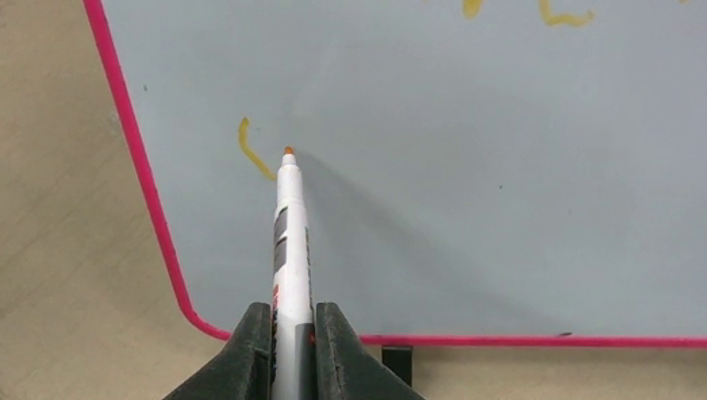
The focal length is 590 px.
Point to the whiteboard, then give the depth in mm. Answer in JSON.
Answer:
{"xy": [529, 152], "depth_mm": 215}

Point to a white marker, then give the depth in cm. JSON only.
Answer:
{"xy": [291, 241], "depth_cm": 16.1}

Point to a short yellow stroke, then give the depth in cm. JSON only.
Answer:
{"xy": [248, 150], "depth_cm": 22.0}

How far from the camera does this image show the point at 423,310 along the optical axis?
25.9 cm

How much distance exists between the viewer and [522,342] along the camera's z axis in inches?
10.42

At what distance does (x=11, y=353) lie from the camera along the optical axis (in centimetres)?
30.2

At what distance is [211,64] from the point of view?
200 millimetres

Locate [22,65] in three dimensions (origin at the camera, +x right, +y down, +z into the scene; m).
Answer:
(-0.210, -0.085, 0.361)

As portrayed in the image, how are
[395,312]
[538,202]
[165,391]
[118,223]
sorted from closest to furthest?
1. [538,202]
2. [395,312]
3. [165,391]
4. [118,223]

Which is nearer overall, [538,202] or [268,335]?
[268,335]

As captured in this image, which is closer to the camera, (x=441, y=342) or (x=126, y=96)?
(x=126, y=96)

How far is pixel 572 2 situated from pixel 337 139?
0.09 m

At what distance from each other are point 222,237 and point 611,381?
19.4 centimetres

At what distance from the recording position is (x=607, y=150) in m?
0.21

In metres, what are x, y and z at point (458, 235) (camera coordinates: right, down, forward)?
(0.041, 0.015, 0.237)

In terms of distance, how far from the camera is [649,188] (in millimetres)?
222

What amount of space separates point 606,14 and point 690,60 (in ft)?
0.10

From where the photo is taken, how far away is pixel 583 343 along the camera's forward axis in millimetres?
264

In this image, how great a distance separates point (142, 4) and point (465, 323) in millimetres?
181

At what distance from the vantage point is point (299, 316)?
0.433 ft
